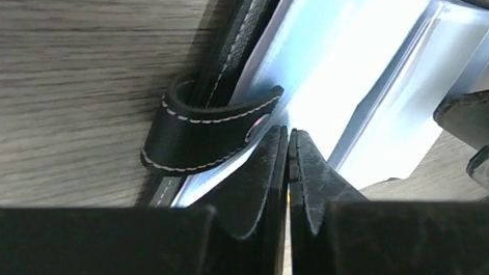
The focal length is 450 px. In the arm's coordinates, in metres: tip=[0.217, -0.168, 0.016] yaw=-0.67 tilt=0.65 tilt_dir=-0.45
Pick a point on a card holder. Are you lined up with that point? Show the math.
Card holder: pixel (199, 132)
Going straight down, the gripper lands at: (274, 124)
Gap right in the picture ≈ -0.032 m
Gap up in the picture ≈ 0.031 m
Picture right, in the arm's axes = (cos(yaw), sin(yaw)) = (cos(-0.67), sin(-0.67)) = (0.784, -0.621)
Picture up, in the arm's axes = (-sin(yaw), cos(yaw)) = (0.621, 0.784)
Move = gap right · picture right + gap up · picture up = -0.032 · (0.784, -0.621) + 0.031 · (0.621, 0.784) = (-0.006, 0.044) m
Goal = tip + move = (0.217, -0.168) + (-0.006, 0.044) = (0.211, -0.124) m
Distance to move = √((-0.006)² + 0.044²) = 0.044 m
Lined up (within 0.02 m)? 0.044 ≥ 0.02, so no
